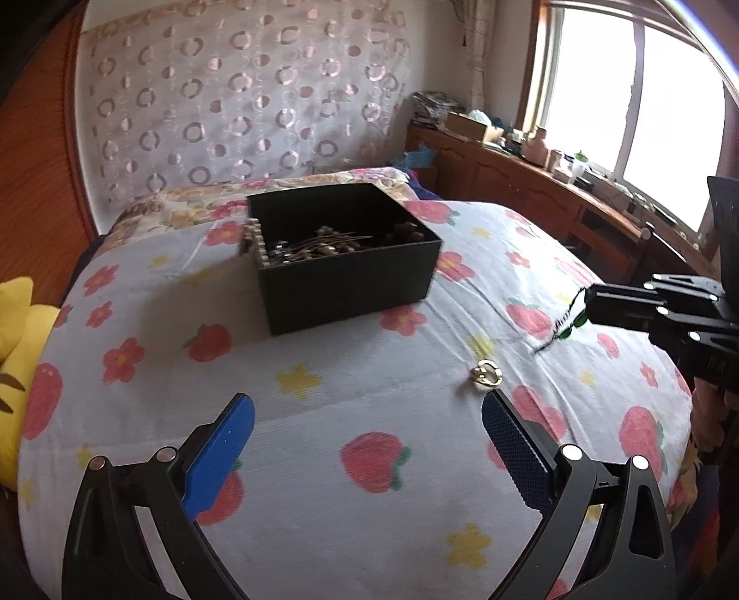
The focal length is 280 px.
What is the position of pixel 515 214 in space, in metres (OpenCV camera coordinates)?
(0.260, -0.177, 0.434)

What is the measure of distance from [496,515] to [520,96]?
2.233 meters

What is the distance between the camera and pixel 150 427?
0.409 feet

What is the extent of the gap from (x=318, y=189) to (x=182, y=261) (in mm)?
158

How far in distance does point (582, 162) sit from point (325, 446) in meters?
1.824

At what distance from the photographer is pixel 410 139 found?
1916 millimetres

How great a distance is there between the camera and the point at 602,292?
5.01 inches

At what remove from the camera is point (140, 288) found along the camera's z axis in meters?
0.210

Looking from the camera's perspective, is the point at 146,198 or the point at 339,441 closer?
the point at 339,441

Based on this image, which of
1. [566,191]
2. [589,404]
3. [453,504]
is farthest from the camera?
[566,191]

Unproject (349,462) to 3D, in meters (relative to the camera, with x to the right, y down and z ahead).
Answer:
(-0.010, 0.077, 0.133)

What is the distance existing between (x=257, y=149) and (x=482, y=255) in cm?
191.6

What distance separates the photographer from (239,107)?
1348mm

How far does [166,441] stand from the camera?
0.121m

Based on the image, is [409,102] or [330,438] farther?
[409,102]

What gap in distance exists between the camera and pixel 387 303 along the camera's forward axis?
0.215 meters

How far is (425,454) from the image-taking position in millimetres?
139

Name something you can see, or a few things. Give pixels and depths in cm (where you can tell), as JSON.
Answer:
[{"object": "strawberry-print bedspread", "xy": [370, 508], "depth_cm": 11.6}, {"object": "patterned curtain", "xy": [240, 102], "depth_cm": 132.4}, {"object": "black open box", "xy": [342, 273], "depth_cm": 17.5}, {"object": "small gold ring", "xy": [486, 373]}, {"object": "dark cord", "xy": [556, 333]}, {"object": "wooden sideboard", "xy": [531, 185], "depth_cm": 117.9}]
